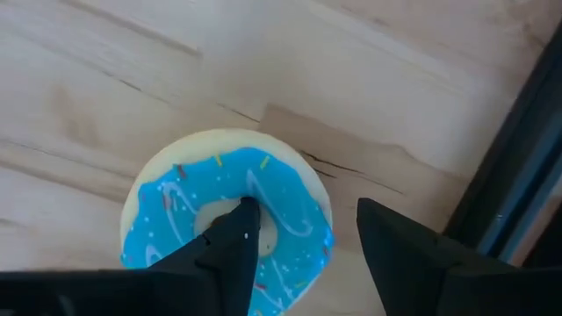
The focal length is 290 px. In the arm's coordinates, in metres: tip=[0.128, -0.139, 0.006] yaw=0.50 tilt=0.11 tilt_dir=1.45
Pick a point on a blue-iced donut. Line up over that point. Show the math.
Blue-iced donut: at (293, 209)
Spot straight below the gripper: (309, 209)
Offset right in the image ≈ -0.007 m
Offset up in the image ≈ 0.004 m
Image right, in the arm's axes = (cos(yaw), sin(yaw)) = (cos(0.50), sin(0.50)) = (0.878, 0.479)
Image up, in the arm's axes = (-sin(yaw), cos(yaw)) = (-0.479, 0.878)
Move = offset right × image right + offset up × image up = -0.007 × (0.878, 0.479) + 0.004 × (-0.479, 0.878) = (-0.008, 0.000) m
Goal = tip + move = (0.128, -0.139) + (-0.008, 0.000) = (0.120, -0.139) m
Distance to move = √((-0.008)² + 0.000²) = 0.008 m
Lined up to begin with (within 0.02 m)? 0.008 < 0.02, so yes
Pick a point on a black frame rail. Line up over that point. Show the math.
Black frame rail: at (518, 175)
Spot straight below the gripper: (309, 209)
Offset right in the image ≈ 0.093 m
Offset up in the image ≈ 0.009 m
Image right, in the arm's axes = (cos(yaw), sin(yaw)) = (cos(0.50), sin(0.50)) = (0.878, 0.479)
Image up, in the arm's axes = (-sin(yaw), cos(yaw)) = (-0.479, 0.878)
Move = offset right × image right + offset up × image up = 0.093 × (0.878, 0.479) + 0.009 × (-0.479, 0.878) = (0.077, 0.052) m
Goal = tip + move = (0.128, -0.139) + (0.077, 0.052) = (0.205, -0.087) m
Distance to move = √(0.077² + 0.052²) = 0.093 m
Lined up to begin with (within 0.02 m)? 0.093 ≥ 0.02, so no
